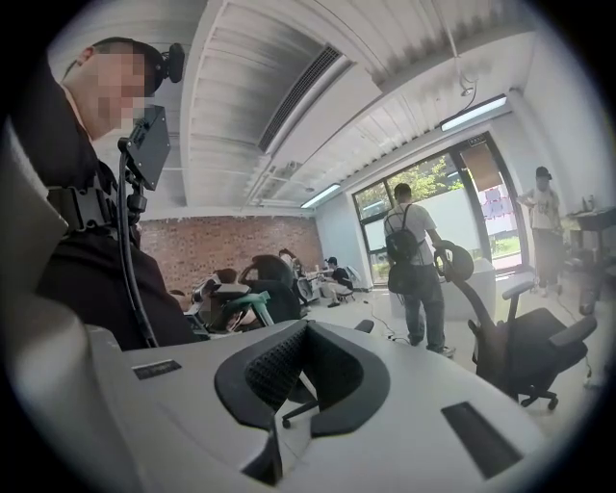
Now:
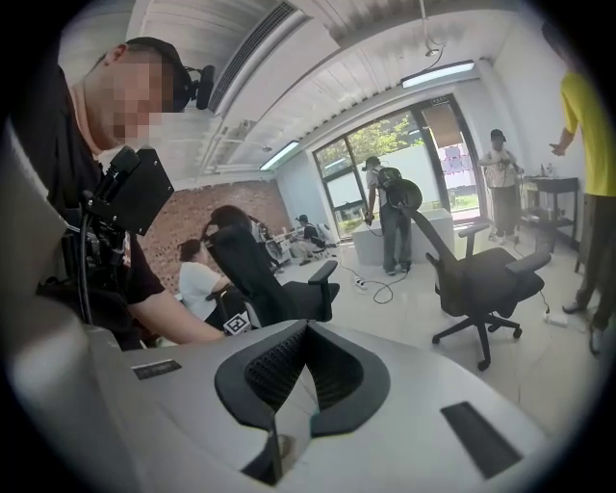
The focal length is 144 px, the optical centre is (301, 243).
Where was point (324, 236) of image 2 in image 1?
[356, 279]
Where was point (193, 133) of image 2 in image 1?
[243, 166]
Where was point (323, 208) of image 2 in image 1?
[359, 250]
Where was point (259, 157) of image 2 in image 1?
[301, 196]
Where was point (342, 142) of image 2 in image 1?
[381, 184]
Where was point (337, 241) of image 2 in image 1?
[370, 286]
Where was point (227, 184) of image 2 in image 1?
[269, 217]
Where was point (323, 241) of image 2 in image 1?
[353, 284]
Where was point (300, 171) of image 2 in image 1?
[339, 212]
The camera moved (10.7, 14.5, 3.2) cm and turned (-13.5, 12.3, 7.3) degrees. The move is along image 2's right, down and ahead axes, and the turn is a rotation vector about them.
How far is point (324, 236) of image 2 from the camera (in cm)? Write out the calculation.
Same point in image 1: (356, 279)
Lens distortion: small
With the camera's turn undone = (356, 279) rotated by (13.5, -12.3, -7.3) degrees = (324, 239)
Parallax in y = 239 − 236 = 3 px, too small to triangulate
Depth ≈ 465.8 cm
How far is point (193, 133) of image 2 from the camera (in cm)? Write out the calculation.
Same point in image 1: (243, 166)
Lens distortion: too large to triangulate
Depth ≈ 237.3 cm
